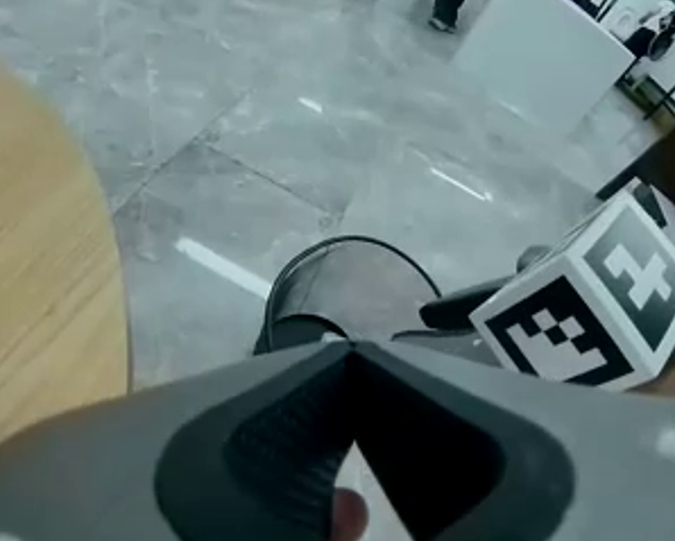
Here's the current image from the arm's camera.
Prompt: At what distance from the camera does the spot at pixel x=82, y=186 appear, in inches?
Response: 6.2 inches

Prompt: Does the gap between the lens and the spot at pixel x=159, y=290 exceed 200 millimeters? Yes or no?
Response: Yes

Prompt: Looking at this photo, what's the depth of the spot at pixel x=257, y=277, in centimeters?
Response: 66.3 centimeters

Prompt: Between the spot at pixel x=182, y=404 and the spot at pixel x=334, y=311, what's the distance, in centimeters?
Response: 61.2 centimeters

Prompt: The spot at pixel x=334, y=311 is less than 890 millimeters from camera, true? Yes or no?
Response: Yes

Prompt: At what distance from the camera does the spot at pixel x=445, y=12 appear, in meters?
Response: 1.580 meters

